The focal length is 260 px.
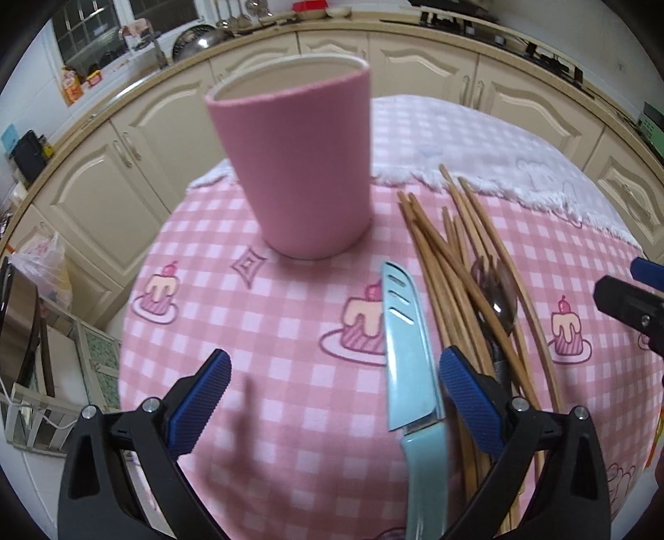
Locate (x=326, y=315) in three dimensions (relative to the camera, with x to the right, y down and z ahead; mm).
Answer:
(-4, 22, 146)

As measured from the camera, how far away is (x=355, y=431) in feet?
0.371

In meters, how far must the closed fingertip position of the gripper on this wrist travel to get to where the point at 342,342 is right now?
0.008

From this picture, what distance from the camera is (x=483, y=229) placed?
0.165 metres

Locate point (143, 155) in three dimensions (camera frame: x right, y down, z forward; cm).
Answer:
(-72.6, -46.5, 68.3)

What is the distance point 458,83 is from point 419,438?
2.851 ft

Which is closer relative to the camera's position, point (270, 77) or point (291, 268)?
point (270, 77)

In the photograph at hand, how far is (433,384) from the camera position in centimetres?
11.8

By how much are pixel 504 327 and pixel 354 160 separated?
4.71 inches

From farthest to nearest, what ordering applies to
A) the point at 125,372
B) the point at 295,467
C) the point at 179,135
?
the point at 179,135 → the point at 125,372 → the point at 295,467

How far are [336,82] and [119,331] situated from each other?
1.363 metres

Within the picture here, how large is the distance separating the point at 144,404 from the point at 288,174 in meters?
0.109

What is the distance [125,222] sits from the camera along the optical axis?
0.787m

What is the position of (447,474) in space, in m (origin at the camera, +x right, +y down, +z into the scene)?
(0.057, 0.099, 0.091)

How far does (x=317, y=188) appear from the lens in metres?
0.116

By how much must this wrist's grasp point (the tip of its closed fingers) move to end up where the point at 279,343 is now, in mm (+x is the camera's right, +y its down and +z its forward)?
(-31, 2, 9)

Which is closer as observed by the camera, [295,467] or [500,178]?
[295,467]

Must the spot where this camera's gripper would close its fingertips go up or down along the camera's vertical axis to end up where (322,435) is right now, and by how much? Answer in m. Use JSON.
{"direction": "down", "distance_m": 0.046}

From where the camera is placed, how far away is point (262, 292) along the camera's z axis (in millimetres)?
157

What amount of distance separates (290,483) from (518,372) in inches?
5.25

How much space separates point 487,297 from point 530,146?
0.861 ft

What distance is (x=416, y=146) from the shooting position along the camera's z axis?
0.217m

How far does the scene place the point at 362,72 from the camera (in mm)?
80

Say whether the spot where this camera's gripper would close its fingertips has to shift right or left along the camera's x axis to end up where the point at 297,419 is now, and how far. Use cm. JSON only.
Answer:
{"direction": "left", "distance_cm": 1.9}

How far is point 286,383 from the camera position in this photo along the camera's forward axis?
128 mm

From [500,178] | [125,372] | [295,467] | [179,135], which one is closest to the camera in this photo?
[295,467]
